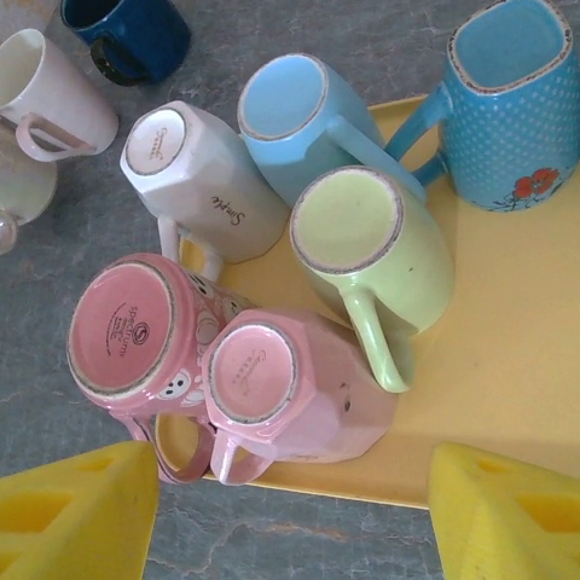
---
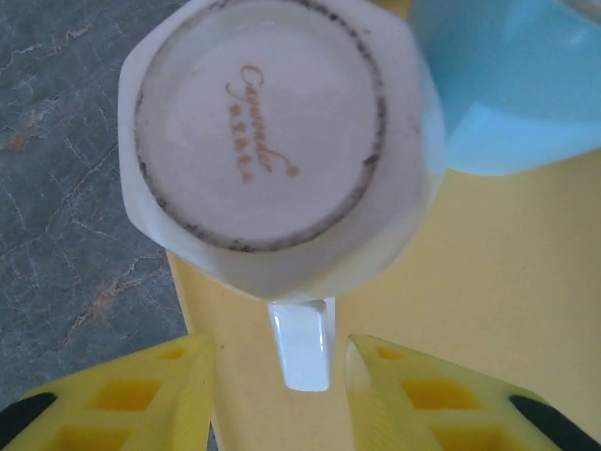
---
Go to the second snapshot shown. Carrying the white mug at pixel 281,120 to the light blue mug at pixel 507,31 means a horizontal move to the right in the frame.
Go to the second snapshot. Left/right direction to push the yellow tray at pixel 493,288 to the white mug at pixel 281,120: left.
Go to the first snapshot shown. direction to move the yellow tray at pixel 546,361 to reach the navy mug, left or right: left
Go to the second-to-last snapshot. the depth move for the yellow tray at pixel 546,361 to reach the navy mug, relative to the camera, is farther
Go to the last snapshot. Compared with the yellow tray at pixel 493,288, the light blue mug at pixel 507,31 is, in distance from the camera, closer.
